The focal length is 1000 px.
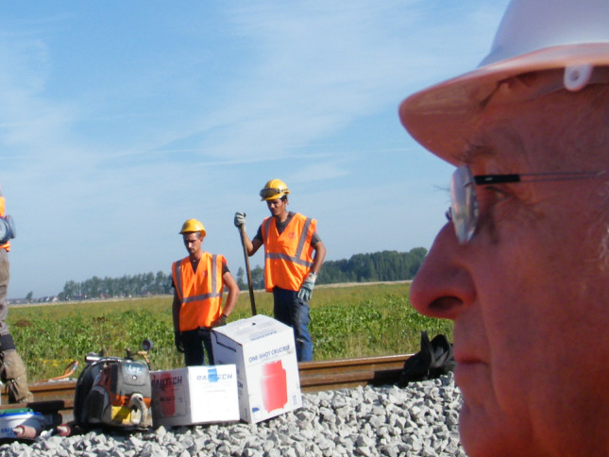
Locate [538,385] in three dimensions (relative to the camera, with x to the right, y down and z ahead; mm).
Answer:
(295, 197, 1308)

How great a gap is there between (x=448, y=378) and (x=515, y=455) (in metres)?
8.38

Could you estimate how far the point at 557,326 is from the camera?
127cm

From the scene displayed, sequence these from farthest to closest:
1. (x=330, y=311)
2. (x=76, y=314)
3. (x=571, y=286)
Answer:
(x=76, y=314)
(x=330, y=311)
(x=571, y=286)

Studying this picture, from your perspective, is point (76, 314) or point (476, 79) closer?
point (476, 79)

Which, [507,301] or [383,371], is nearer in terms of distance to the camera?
[507,301]

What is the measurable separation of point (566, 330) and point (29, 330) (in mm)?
36363

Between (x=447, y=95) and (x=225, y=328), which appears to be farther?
(x=225, y=328)

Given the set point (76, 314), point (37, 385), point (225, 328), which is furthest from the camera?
point (76, 314)

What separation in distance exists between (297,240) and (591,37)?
11107 millimetres

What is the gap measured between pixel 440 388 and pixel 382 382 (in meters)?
0.91

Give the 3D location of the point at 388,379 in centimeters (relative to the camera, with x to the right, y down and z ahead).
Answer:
(81, 145, 994)

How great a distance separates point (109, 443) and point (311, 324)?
22398 mm

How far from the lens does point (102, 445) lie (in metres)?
7.24

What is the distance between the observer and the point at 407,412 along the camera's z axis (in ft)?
27.5

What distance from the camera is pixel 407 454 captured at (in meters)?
7.39

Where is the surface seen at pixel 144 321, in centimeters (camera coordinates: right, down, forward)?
(-623, 361, 3903)

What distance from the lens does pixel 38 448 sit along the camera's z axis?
7.24 meters

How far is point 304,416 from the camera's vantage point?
8.15m

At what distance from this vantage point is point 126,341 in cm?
2860

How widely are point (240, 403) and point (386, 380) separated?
2.25 metres

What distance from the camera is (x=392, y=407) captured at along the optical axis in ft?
27.8

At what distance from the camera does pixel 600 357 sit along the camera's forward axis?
1249 mm
